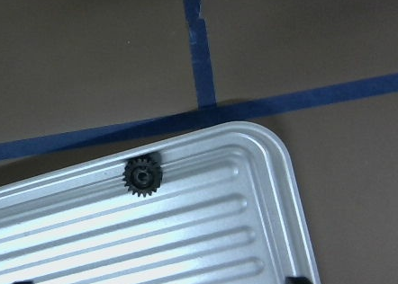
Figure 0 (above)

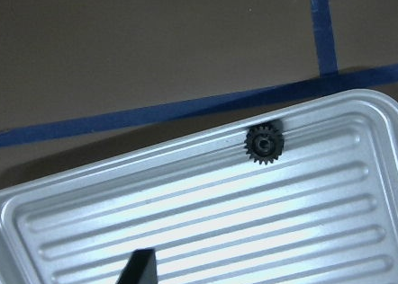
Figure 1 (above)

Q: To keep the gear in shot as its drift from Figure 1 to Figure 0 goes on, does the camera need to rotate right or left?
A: left
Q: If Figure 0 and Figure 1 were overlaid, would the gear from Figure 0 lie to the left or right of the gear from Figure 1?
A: left
